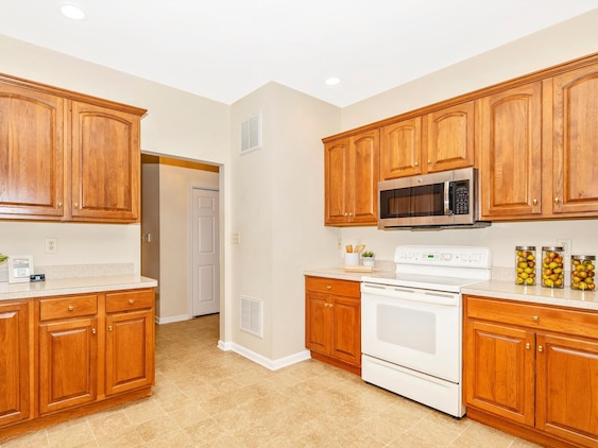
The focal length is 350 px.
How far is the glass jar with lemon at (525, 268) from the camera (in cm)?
252.3
